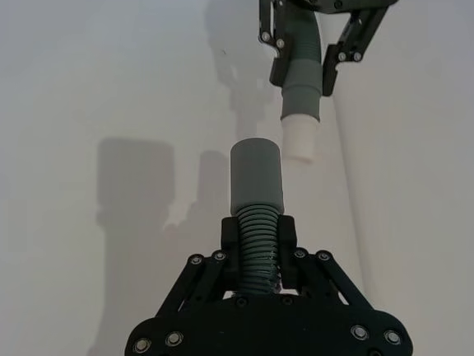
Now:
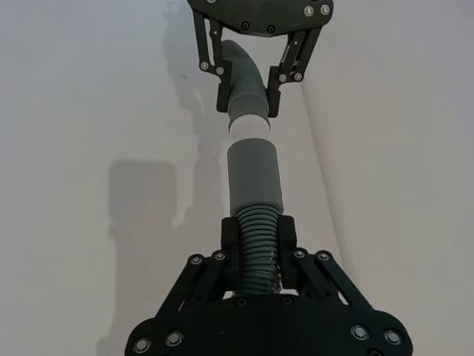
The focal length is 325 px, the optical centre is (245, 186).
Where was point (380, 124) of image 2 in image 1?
[412, 124]
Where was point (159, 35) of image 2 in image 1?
[202, 6]
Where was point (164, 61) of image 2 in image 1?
[205, 33]
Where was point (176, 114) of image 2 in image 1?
[214, 90]
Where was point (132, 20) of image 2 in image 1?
out of view
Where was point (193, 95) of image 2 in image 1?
[232, 72]
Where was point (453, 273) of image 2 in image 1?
out of view
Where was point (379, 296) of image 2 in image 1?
[393, 296]
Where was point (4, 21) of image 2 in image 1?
out of view
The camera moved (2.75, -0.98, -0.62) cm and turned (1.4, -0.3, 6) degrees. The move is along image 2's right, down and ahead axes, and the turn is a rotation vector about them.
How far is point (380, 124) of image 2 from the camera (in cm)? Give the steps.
Same point in image 1: (412, 124)
Lens distortion: small
With the camera's turn undone = (412, 124) rotated by (-1.4, 0.3, -6) degrees = (406, 115)
Shift in x = 406 - 380 = 26 px
Pixels from centre = 406 - 245 = 161 px
Depth = (focal length · move right - pixels from centre · move ahead) / shift = (325 · 2.75 - 161 · (-0.62)) / 26 = (893.75 - (-99.82)) / 26 = 993.57 / 26 = 38.2 cm
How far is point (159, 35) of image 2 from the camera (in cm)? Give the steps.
Same point in image 1: (202, 6)
Lens distortion: small
With the camera's turn undone = (202, 6) rotated by (-1.4, 0.3, -6) degrees = (186, 22)
Shift in x = 186 - 159 = 27 px
Pixels from centre = 186 - 245 = -59 px
Depth = (focal length · move right - pixels from centre · move ahead) / shift = (325 · 2.75 - (-59) · (-0.62)) / 27 = (893.75 - 36.58) / 27 = 857.17 / 27 = 31.7 cm
